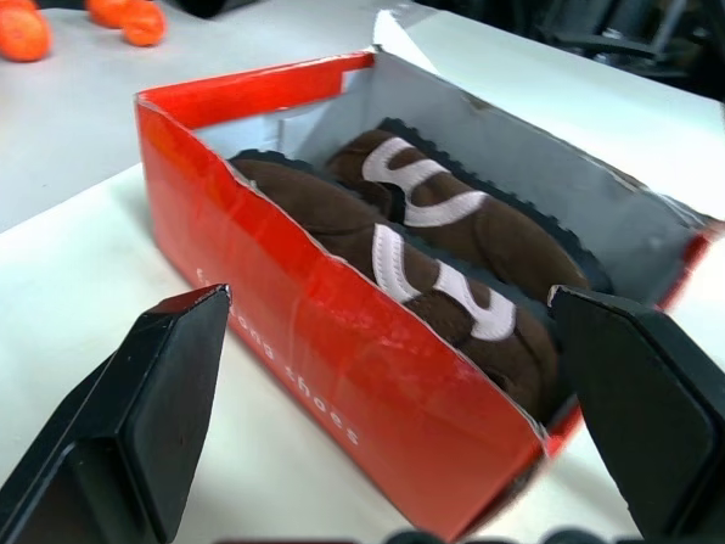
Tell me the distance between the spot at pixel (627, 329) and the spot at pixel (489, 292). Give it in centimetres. 10.3 centimetres
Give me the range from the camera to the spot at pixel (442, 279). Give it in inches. I'd estimate 7.2 inches.
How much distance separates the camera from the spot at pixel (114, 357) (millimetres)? That's 69 millimetres.
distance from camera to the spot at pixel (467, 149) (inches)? It's 10.3 inches away.
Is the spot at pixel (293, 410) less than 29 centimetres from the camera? yes
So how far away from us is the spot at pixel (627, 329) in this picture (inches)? Somewhere near 3.1 inches.
